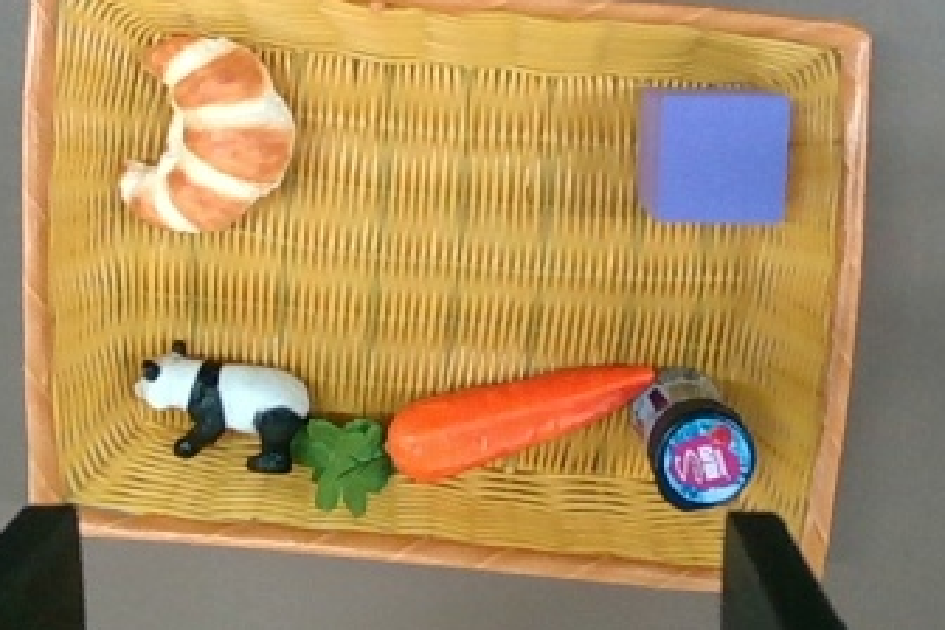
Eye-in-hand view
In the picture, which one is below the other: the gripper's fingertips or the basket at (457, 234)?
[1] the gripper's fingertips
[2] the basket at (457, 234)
[1]
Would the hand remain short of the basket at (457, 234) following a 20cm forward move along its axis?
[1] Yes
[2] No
[1]
